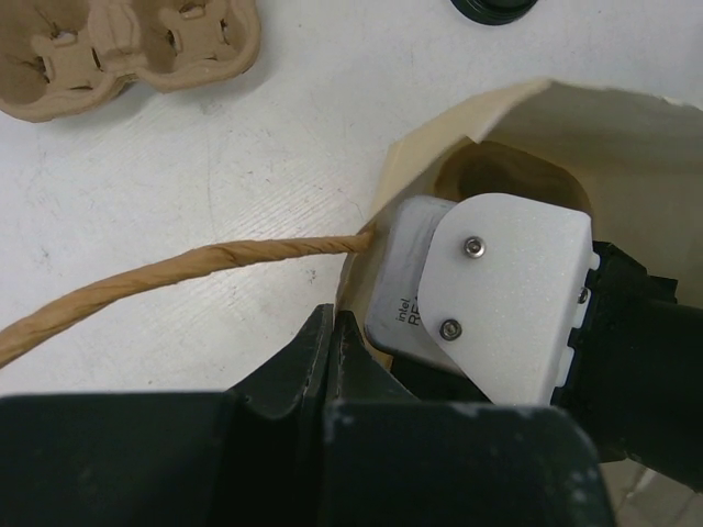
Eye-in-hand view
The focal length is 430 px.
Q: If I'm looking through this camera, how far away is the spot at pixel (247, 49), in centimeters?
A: approximately 32.6 centimeters
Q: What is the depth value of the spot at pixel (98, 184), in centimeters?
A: approximately 37.7 centimeters
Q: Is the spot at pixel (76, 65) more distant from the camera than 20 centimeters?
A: yep
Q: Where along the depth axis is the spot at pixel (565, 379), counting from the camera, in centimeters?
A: approximately 13.9 centimeters
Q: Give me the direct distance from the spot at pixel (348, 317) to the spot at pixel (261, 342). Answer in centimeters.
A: approximately 27.9 centimeters
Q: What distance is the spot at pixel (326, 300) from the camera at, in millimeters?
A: approximately 394 millimeters
